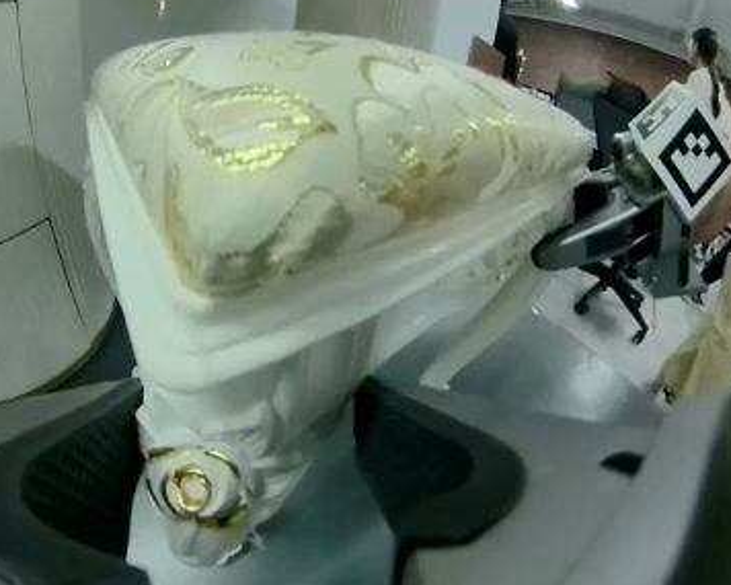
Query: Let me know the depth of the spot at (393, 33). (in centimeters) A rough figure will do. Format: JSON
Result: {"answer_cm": 44}
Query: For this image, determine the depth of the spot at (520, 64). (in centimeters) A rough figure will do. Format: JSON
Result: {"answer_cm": 319}
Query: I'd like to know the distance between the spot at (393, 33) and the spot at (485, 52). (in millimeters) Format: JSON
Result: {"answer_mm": 1515}
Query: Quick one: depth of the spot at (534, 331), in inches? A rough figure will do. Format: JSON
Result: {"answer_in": 30}
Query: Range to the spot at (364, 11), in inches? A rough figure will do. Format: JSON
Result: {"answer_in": 16}
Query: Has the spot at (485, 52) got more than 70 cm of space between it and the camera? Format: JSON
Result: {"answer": true}
